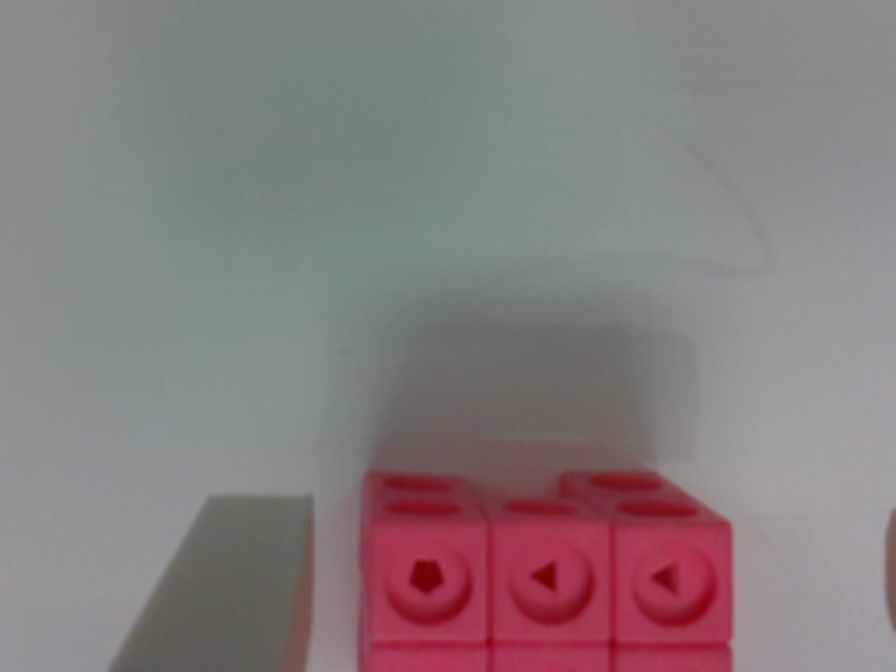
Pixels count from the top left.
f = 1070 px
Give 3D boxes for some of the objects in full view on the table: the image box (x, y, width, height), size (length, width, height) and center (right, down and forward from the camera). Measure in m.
- red plastic block: [364, 472, 122, 172], [0.020, 0.018, 0.039], [-0.006, 0.035, 0.185] m
- red plastic block: [609, 497, 123, 147], [0.019, 0.017, 0.039], [0.032, 0.036, 0.190] m

